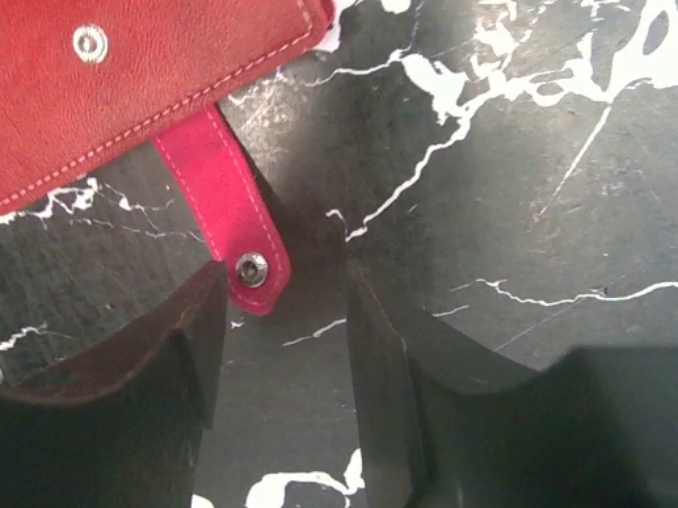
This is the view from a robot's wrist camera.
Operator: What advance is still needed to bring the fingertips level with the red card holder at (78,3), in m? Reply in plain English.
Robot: The fingertips would draw even with the red card holder at (78,3) after a forward move of 0.038m.
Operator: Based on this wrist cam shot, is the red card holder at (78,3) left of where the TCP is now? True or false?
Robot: true
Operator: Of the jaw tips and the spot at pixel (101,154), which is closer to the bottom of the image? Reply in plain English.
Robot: The jaw tips are closer to the bottom edge than the spot at pixel (101,154).
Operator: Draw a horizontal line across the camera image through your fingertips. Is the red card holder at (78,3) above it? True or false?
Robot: True.
